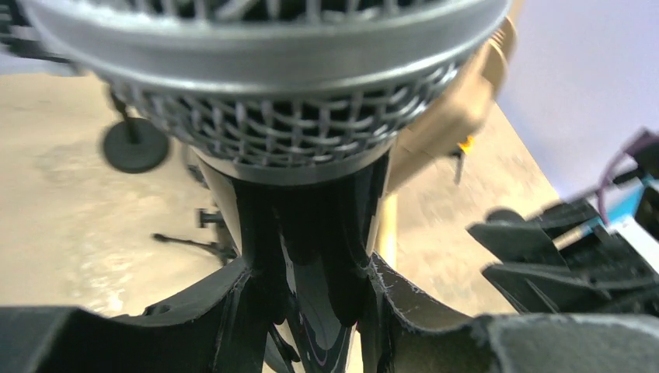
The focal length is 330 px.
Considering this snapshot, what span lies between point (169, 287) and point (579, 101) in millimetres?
916

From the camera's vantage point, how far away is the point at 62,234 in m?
0.493

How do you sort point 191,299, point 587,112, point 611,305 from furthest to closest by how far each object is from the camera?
point 587,112
point 611,305
point 191,299

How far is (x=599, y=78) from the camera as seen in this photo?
2.330 ft

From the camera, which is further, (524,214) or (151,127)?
(524,214)

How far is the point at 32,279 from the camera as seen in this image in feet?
1.505

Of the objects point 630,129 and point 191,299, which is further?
point 630,129

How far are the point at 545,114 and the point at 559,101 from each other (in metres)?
0.044

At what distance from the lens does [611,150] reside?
28.19 inches

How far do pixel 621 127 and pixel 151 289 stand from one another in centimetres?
93.9

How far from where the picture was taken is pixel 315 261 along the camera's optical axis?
0.290ft

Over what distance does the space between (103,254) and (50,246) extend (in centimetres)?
7.2

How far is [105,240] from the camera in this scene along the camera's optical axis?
1.656ft

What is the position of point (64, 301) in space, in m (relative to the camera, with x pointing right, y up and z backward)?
(-0.374, -0.156, -0.457)

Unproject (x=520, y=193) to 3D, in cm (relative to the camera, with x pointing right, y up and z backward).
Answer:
(44.1, -1.1, -78.9)

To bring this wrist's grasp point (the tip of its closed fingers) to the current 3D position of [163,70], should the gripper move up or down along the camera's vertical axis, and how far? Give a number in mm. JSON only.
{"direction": "up", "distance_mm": 40}

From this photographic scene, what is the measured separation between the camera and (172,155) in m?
0.594

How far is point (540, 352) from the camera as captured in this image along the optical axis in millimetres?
31

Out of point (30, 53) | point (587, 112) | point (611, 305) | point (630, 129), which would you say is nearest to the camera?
point (611, 305)

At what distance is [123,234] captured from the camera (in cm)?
51.6

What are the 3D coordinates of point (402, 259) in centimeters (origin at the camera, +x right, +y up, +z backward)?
(12.7, -13.2, -62.7)

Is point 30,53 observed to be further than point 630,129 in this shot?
No

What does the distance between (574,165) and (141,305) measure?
0.940 meters

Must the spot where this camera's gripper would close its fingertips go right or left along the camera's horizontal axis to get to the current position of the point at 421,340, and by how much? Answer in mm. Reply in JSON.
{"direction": "right", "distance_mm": 19}

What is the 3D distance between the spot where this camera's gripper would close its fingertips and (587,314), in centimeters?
26.7

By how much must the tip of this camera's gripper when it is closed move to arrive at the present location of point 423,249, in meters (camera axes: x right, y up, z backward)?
(0.180, -0.092, -0.502)

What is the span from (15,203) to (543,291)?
27.31 inches
